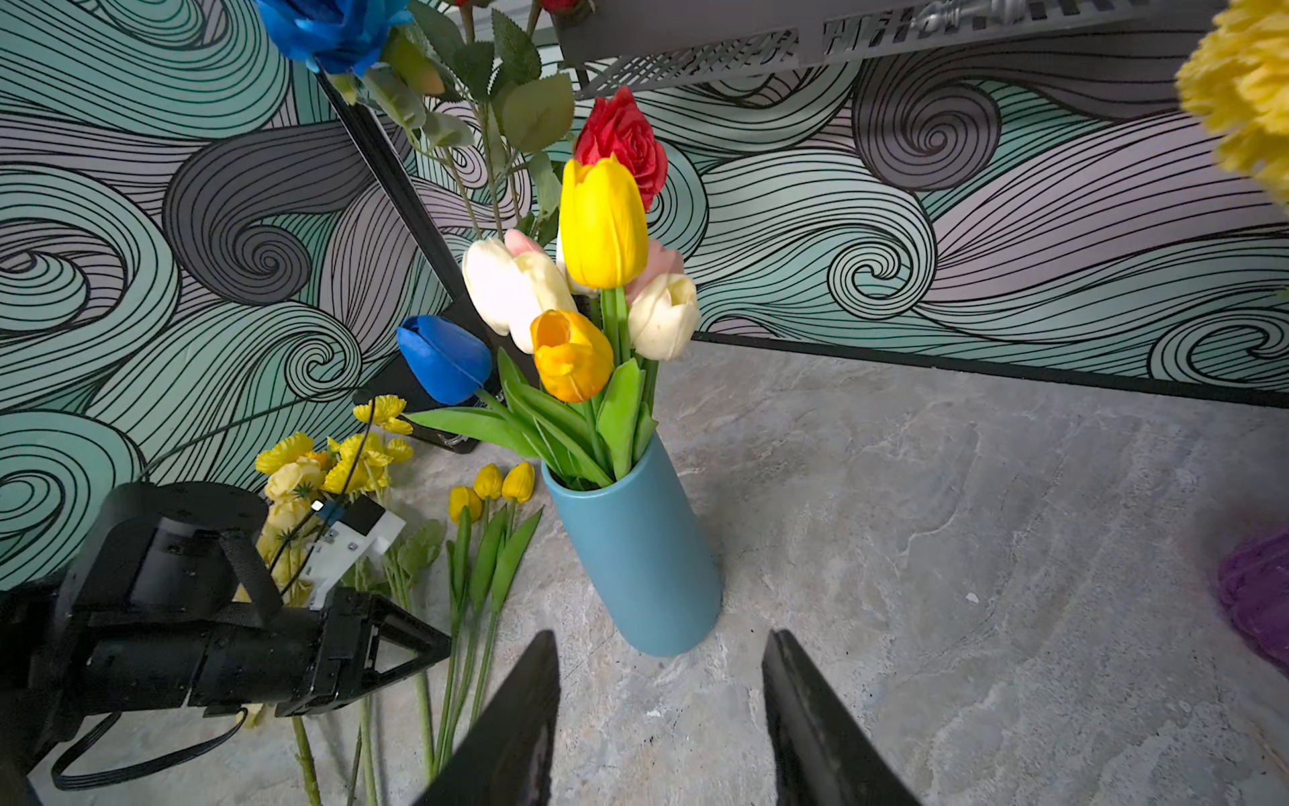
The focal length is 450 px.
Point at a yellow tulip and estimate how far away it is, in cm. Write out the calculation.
Pixel: (601, 208)
Edges: (560, 227), (645, 218)
Size in the image = √((645 − 560)² + (227 − 218)²) = 85 px
Physical size ≈ 3.2 cm
Depth = focal length × physical size ÷ size in the image = 450 × 3.2 ÷ 85 = 16.9 cm
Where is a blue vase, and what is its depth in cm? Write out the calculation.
Pixel: (638, 539)
Edges: (586, 571), (696, 520)
Size in the image = √((696 − 586)² + (571 − 520)²) = 121 px
Physical size ≈ 8.4 cm
Depth = focal length × physical size ÷ size in the image = 450 × 8.4 ÷ 121 = 31.2 cm
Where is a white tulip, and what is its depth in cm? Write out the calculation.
Pixel: (664, 309)
Edges: (663, 275), (663, 360)
Size in the image = 360 − 275 = 85 px
Physical size ≈ 3.6 cm
Depth = focal length × physical size ÷ size in the image = 450 × 3.6 ÷ 85 = 19.1 cm
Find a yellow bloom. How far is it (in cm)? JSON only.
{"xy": [297, 443], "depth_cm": 54.4}
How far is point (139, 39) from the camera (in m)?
0.469
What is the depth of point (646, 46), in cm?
32.3
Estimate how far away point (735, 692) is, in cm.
36.7
